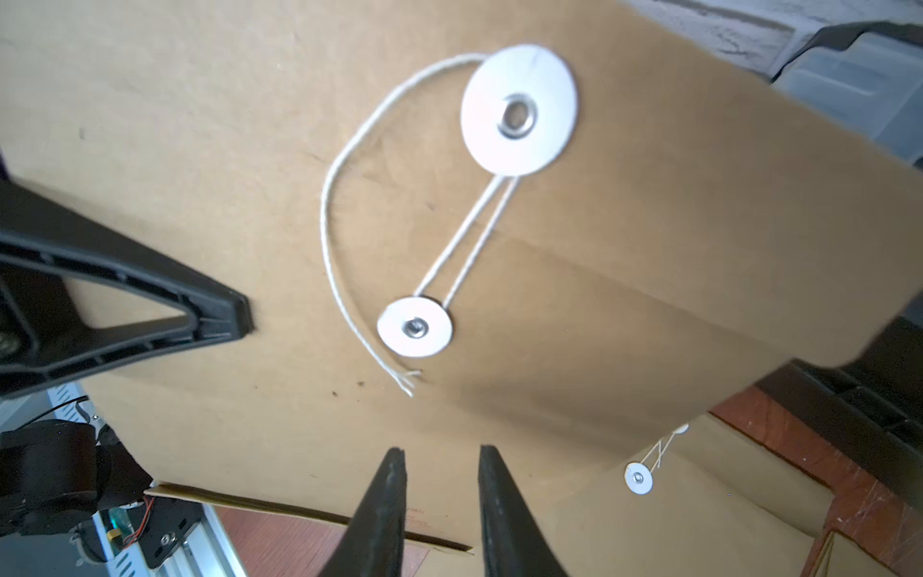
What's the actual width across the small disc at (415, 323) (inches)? My estimate is 0.9 inches.
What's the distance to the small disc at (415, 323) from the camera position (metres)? Close to 0.101 metres.
